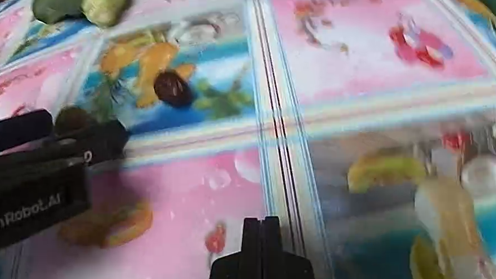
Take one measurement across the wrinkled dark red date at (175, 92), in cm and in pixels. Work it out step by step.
True size: about 2.5 cm
Endpoints: (156, 75), (191, 106)
Apparent size = sqrt((191 - 156)^2 + (106 - 75)^2) = 47 px
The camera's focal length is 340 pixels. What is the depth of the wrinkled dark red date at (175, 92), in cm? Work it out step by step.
Depth = focal length * true size / apparent size = 340 * 2.5 / 47 = 18.1 cm
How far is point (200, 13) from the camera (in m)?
0.248
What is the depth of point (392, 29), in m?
0.198
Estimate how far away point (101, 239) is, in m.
0.136
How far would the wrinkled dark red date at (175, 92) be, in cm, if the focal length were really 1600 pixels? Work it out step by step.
Depth = focal length * true size / apparent size = 1600 * 2.5 / 47 = 85.1 cm
